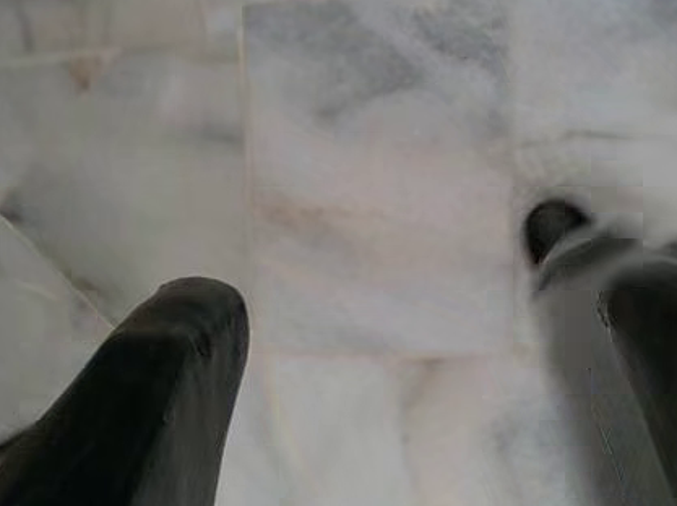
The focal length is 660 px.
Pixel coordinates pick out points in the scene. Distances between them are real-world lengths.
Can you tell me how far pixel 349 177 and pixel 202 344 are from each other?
0.57 metres

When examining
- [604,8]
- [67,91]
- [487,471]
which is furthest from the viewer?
[67,91]

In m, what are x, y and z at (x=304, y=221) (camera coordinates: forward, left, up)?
(0.658, 0.033, 0.031)

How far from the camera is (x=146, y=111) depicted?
0.71 m

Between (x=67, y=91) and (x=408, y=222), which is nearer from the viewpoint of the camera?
(x=408, y=222)

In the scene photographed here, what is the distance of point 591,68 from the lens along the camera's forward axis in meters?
0.56

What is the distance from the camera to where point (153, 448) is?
62mm

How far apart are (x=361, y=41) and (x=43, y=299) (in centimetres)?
48.9

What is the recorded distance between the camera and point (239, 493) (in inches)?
28.15

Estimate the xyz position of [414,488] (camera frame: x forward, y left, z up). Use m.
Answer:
(0.657, -0.077, -0.239)

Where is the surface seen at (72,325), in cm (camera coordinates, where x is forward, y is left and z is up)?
(79.4, 31.0, -8.5)

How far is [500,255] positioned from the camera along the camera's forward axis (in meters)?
0.60

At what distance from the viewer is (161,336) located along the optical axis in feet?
0.25

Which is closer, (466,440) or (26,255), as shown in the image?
(466,440)

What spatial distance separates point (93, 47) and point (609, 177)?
54.7 centimetres

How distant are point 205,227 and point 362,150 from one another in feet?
0.61

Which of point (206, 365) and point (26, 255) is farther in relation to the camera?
point (26, 255)

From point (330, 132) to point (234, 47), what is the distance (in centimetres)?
13.1

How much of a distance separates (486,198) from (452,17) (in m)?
0.17

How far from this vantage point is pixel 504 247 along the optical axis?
60.0 cm

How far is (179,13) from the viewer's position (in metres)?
0.68

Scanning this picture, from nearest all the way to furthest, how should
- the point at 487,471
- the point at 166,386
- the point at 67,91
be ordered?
1. the point at 166,386
2. the point at 487,471
3. the point at 67,91

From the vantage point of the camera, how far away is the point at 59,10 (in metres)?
0.74
